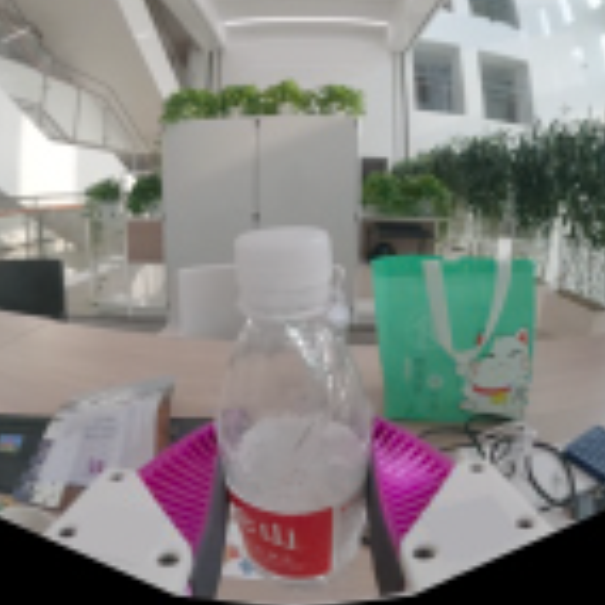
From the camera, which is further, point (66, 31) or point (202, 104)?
point (66, 31)

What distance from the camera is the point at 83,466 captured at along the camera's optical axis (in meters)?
0.382

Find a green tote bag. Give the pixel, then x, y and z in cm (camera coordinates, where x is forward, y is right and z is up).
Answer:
(458, 338), at (48.8, 21.7, -5.4)

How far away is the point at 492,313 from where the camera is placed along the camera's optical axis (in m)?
0.464

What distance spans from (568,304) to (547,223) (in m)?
0.830

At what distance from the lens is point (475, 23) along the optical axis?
497.1 cm

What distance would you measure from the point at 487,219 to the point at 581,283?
1.539 metres

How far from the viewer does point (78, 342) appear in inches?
30.98

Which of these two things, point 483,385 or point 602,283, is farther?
point 602,283

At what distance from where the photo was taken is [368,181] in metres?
2.683

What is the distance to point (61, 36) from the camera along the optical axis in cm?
308.1

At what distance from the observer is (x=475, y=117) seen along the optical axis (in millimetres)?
5751

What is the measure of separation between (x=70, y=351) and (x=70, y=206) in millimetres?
4209

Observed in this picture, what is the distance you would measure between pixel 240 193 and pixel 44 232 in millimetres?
2779

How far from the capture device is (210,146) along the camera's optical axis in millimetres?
2587

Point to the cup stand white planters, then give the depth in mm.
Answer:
(266, 181), 2636 mm

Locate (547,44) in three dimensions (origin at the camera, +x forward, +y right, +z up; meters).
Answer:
(3.988, 4.207, 4.195)

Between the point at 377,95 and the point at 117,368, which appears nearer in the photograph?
the point at 117,368

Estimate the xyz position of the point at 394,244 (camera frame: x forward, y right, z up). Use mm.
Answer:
(2927, 743, 457)

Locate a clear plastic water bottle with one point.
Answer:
(296,394)
